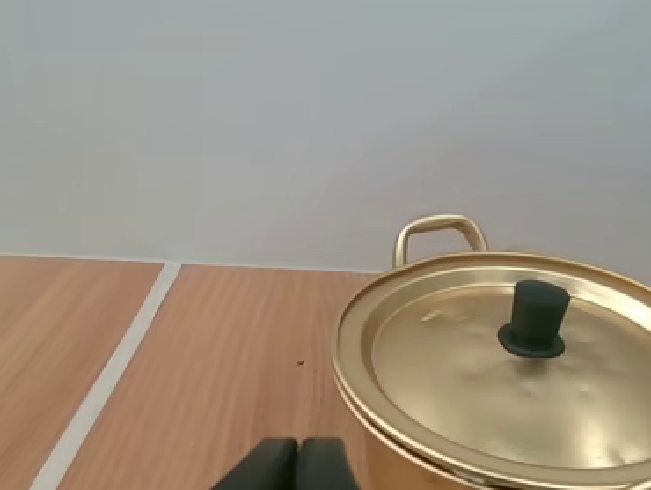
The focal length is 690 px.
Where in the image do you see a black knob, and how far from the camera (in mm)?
[537, 319], 265 mm

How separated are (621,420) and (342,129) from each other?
0.275 metres

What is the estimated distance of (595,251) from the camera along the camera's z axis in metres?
0.475

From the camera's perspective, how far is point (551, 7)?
41.0cm

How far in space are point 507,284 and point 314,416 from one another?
0.120 metres

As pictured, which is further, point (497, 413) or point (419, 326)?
point (419, 326)

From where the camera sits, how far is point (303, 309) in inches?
17.79

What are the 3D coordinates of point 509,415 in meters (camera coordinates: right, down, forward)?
(0.067, 0.062, 0.242)

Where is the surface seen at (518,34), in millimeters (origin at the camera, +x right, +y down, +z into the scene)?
(118, -128, 419)

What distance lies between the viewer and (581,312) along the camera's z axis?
1.014 feet

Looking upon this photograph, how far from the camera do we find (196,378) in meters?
0.384

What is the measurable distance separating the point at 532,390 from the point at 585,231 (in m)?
0.250

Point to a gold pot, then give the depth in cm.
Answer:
(539, 408), 24.4 cm

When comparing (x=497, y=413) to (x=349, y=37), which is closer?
(x=497, y=413)

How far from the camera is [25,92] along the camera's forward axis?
0.465 metres

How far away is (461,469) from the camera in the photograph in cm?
21.8

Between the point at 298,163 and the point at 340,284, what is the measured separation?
8.9 cm

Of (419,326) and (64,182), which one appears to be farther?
(64,182)

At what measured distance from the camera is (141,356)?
15.82 inches
